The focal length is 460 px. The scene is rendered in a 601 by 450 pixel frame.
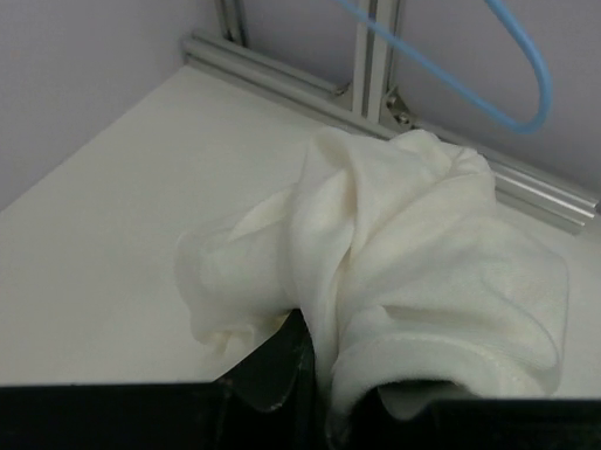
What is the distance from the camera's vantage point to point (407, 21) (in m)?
0.554

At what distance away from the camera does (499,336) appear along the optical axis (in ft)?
0.294

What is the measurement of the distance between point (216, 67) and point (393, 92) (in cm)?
28.4

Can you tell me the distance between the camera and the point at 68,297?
52.4cm

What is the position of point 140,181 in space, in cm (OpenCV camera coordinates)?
(-20.5, -5.5, 60.9)

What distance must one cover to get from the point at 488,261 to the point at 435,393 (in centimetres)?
4.4

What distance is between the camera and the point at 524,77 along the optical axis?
503 millimetres

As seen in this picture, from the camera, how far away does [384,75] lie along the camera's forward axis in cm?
53.0

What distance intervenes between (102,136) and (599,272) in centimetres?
66.2

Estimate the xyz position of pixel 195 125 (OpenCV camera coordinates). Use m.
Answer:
(-0.146, -0.139, 0.659)

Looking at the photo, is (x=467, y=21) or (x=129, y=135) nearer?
(x=467, y=21)

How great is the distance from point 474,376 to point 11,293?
22.80 inches

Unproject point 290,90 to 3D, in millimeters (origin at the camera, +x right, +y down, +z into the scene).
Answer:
(-13, -186, 644)

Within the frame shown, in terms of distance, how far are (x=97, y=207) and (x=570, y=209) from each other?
571mm

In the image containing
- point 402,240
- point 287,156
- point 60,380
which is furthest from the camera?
point 287,156

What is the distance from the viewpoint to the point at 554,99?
0.497 meters

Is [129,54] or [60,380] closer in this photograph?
[60,380]

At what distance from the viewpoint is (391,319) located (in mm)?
92

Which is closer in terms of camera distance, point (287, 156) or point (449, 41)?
point (449, 41)

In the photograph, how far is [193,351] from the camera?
18.86 inches

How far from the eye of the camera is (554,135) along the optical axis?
1.719ft

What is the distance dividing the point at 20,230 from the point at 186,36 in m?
0.362

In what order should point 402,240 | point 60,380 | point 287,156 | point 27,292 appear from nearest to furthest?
point 402,240
point 60,380
point 27,292
point 287,156
